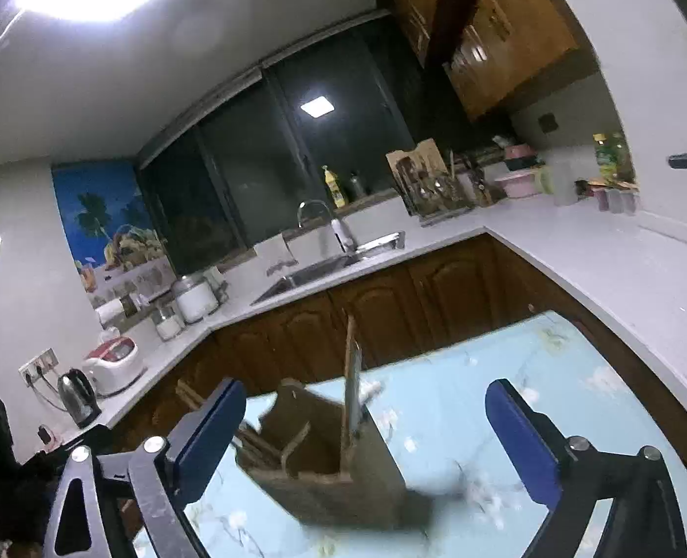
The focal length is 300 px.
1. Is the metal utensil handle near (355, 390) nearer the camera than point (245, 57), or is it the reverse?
Should be the metal utensil handle near (355, 390).
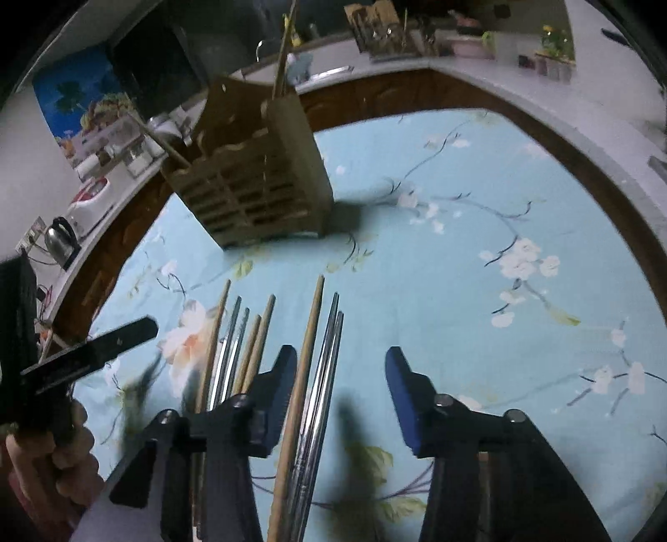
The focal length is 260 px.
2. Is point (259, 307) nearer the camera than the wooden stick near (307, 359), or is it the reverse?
Should be the wooden stick near (307, 359).
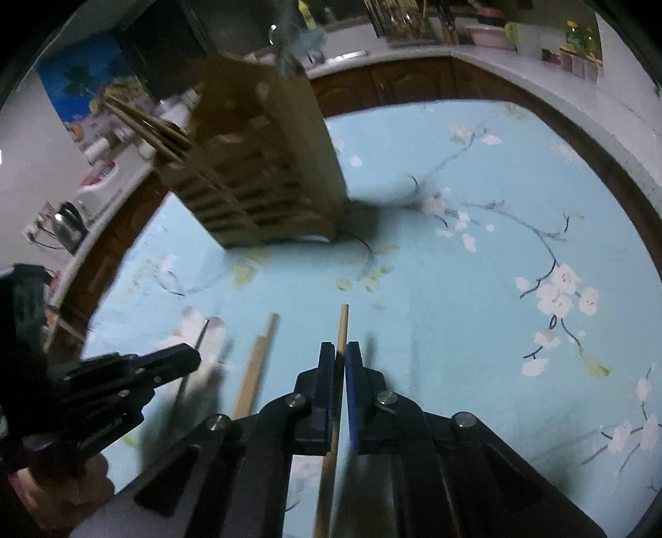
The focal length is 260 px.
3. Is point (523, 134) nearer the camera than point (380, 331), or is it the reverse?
Should be point (380, 331).
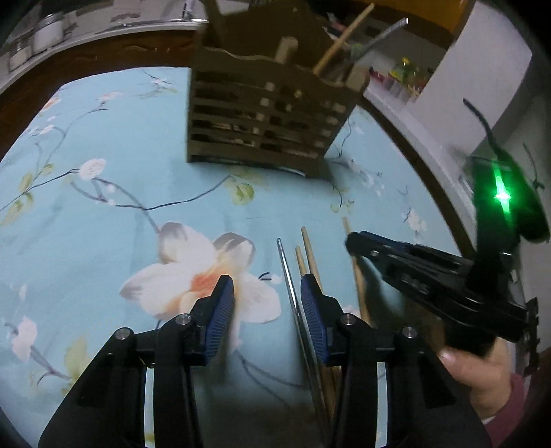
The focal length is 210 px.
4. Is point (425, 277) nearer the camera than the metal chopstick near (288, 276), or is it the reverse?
Should be point (425, 277).
